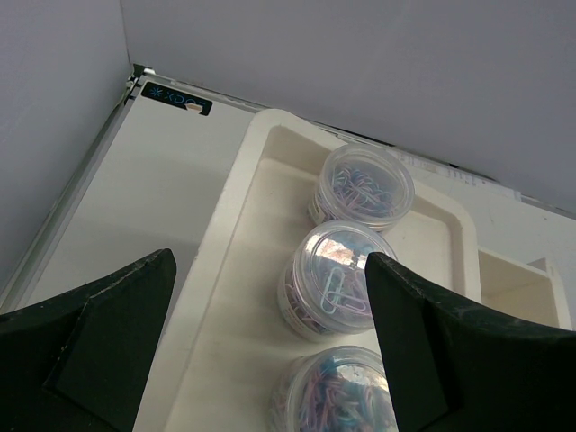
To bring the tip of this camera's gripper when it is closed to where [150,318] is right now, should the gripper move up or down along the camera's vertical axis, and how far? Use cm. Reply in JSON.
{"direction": "down", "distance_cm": 1.9}

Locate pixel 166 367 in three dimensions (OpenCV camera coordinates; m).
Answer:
(-0.052, 0.067, 0.160)

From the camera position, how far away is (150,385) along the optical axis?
154 mm

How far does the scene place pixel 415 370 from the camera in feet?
0.312

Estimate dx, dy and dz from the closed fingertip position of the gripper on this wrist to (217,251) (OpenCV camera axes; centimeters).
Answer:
(-2.9, 0.1, 4.1)

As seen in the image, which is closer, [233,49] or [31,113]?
[31,113]

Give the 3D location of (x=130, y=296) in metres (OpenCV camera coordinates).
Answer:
(-0.047, 0.024, 0.110)

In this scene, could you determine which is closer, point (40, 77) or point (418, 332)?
point (418, 332)

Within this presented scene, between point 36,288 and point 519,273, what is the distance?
50.7 cm

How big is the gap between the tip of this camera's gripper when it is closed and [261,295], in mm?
76

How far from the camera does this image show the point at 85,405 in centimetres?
8.5

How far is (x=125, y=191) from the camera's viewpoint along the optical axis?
484mm

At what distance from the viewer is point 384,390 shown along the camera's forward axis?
6.52 inches

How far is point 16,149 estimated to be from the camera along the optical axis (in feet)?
1.258

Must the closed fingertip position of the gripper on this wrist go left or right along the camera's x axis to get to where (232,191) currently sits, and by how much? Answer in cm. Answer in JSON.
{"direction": "left", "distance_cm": 2.3}

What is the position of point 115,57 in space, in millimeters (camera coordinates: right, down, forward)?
(-256, -251, 541)

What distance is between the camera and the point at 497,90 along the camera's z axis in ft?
1.765

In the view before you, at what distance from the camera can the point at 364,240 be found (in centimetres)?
19.7

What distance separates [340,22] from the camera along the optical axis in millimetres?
488

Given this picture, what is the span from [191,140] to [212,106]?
8.3cm

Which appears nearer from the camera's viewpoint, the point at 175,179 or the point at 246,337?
the point at 246,337

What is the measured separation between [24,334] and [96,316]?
0.99 inches

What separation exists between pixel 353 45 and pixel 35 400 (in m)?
0.555

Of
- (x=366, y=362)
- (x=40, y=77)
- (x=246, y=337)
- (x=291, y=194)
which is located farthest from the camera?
(x=40, y=77)

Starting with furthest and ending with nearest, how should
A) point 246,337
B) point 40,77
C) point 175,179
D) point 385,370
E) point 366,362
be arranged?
1. point 175,179
2. point 40,77
3. point 246,337
4. point 366,362
5. point 385,370

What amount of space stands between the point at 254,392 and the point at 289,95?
0.522 m

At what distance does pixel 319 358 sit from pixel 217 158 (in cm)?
42.6
